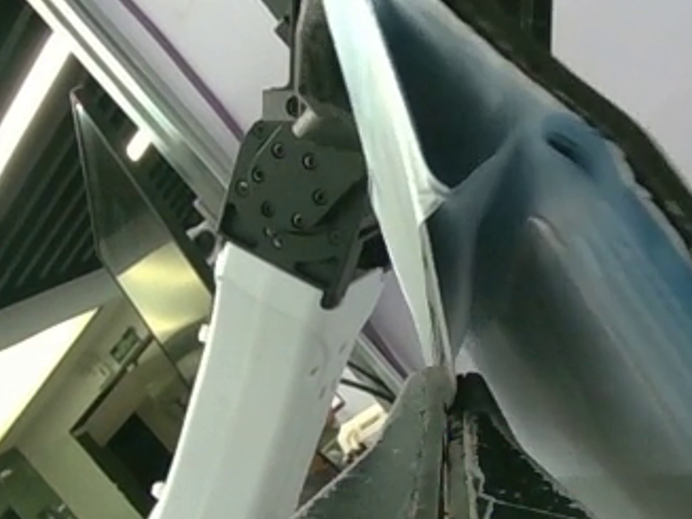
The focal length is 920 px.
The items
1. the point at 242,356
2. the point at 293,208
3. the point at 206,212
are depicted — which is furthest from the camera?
the point at 206,212

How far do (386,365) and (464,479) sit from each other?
67.4cm

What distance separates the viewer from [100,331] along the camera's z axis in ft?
14.442

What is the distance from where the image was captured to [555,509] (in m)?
0.087

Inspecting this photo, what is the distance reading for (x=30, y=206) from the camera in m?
3.972

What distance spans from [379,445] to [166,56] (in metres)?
0.734

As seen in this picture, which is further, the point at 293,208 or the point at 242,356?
the point at 242,356

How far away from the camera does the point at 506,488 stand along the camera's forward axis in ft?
0.305

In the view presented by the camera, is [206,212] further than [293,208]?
Yes

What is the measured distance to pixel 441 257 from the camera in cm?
14.6

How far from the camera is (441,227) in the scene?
14.4cm

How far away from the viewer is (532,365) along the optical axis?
0.143 meters

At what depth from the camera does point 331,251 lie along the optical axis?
35.5 centimetres

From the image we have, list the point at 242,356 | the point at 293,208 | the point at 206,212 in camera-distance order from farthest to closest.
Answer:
the point at 206,212
the point at 242,356
the point at 293,208

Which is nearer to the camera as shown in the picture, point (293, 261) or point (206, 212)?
point (293, 261)

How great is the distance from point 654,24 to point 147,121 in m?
0.429

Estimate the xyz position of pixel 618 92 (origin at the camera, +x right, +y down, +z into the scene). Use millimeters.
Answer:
(186, -114, 608)

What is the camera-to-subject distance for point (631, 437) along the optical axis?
0.128 m

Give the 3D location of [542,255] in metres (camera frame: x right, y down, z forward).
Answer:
(0.030, -0.001, 0.134)

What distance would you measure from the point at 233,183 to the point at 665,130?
355 millimetres

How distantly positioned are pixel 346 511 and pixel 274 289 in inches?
11.19

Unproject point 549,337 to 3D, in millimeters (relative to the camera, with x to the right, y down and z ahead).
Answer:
(31, 12, 138)
